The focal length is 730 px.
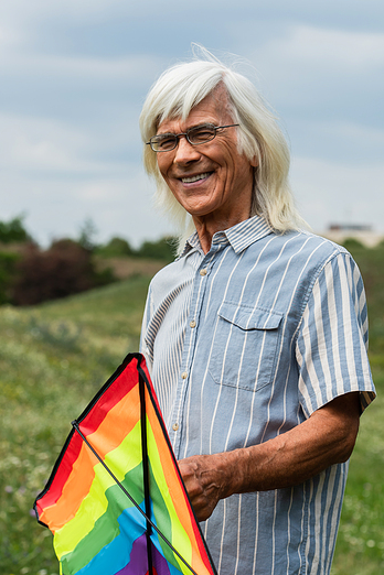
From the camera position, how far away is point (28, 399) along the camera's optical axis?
31.7ft

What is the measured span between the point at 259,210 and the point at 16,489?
487 centimetres

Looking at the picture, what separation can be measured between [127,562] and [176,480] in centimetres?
38

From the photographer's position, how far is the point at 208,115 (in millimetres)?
2018

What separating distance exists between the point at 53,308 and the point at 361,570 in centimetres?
3602

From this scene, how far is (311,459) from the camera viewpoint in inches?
64.8

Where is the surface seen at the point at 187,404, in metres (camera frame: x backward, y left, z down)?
(-1.91, 0.01, 0.31)

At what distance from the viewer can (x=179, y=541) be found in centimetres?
150

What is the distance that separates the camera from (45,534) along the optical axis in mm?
5426

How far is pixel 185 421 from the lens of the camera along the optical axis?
1902mm

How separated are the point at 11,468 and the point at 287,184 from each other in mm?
5323

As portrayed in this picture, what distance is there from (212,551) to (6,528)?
4.07 metres

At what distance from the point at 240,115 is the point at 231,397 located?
2.61 feet

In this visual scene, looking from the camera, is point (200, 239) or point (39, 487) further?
point (39, 487)

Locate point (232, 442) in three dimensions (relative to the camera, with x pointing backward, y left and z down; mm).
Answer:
(-1776, -99, 381)

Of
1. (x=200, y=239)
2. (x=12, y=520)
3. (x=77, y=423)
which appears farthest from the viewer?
(x=12, y=520)

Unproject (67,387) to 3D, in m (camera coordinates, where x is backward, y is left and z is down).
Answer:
(-11.41, 1.95, 1.57)

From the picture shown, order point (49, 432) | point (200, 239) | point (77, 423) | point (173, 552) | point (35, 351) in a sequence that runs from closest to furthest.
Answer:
point (173, 552), point (77, 423), point (200, 239), point (49, 432), point (35, 351)

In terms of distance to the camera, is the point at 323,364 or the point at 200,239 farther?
the point at 200,239

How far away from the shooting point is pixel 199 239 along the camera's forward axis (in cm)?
219

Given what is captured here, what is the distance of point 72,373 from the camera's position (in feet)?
40.8

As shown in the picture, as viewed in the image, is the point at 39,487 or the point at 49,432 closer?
the point at 39,487

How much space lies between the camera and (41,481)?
647cm
